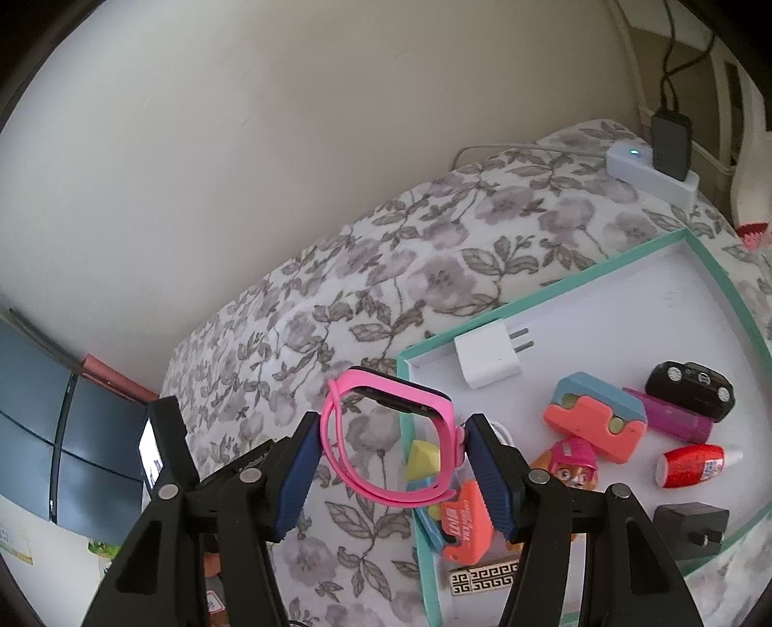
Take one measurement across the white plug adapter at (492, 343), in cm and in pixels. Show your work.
Physical size ≈ 4.2 cm
Edges: (485, 324), (505, 377)
Size in the image = √((505 - 485)² + (377 - 324)²) = 57 px
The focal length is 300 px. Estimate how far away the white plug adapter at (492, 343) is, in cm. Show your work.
Depth = focal length × physical size / size in the image = 300 × 4.2 / 57 = 22.1 cm
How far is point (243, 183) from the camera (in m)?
0.418
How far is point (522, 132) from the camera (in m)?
0.336
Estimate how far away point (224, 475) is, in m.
0.160
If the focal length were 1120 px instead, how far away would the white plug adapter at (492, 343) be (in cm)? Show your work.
Depth = focal length × physical size / size in the image = 1120 × 4.2 / 57 = 82.5 cm
